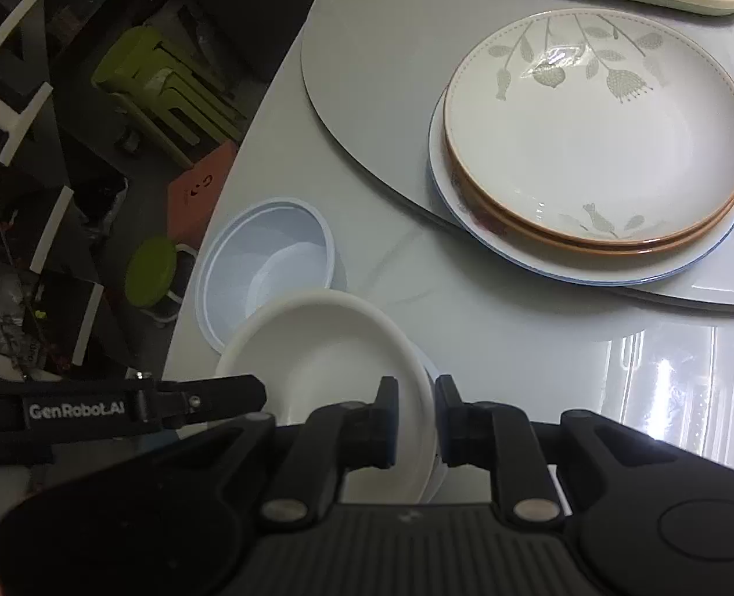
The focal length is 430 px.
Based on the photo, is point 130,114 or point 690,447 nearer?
point 690,447

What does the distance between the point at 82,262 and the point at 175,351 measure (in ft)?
4.276

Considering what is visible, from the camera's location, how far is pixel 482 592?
40 millimetres

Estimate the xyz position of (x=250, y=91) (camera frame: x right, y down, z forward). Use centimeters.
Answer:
(-55.8, -94.0, 178.6)

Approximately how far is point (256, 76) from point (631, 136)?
6.504 ft

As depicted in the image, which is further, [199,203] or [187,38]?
[187,38]

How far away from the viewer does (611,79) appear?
0.224 m

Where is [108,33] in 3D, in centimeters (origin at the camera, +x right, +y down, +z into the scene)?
(-142.7, -136.8, 167.0)

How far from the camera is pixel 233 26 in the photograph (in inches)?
56.78

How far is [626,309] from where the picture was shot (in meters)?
0.222

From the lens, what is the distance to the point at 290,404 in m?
0.197

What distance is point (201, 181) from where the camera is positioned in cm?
152.2

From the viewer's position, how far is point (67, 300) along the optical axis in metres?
1.109

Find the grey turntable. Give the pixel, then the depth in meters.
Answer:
(382,0), 0.398 meters

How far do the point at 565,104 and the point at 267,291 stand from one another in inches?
10.21

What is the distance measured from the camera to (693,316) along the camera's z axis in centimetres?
20.2

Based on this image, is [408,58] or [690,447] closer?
[690,447]

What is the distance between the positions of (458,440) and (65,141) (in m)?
2.041
